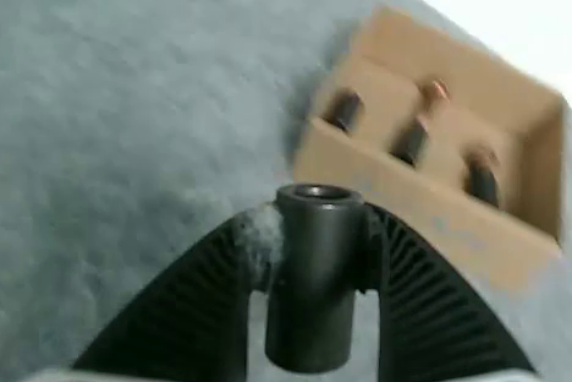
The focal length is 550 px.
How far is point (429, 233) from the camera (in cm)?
32.7
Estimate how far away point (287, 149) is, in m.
0.35
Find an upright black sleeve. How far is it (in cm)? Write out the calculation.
Pixel: (311, 301)
Endpoints: (308, 373), (323, 186)
Size in pixels = sqrt((323 - 308)^2 + (373 - 186)^2) = 188 px
Actual size: about 3.8 cm
Distance from the camera = focal length * actual size / size in pixels = 550 * 3.8 / 188 = 11.1 cm
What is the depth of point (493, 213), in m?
0.30
